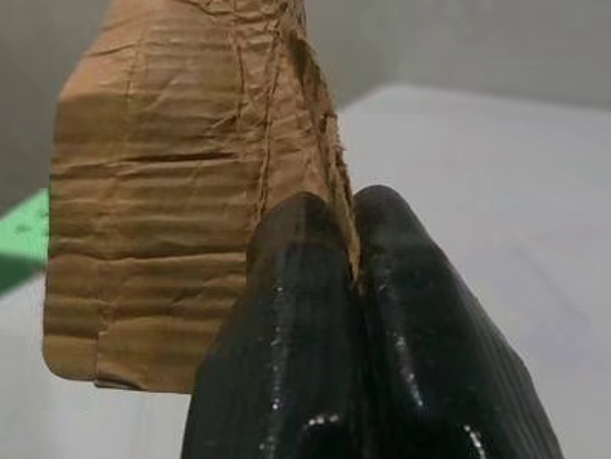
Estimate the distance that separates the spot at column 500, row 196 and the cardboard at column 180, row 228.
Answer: 372 mm.
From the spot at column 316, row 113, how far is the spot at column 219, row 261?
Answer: 36 mm.
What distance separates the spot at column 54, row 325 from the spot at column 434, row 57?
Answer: 750 mm.
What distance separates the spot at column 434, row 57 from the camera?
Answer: 806 mm.
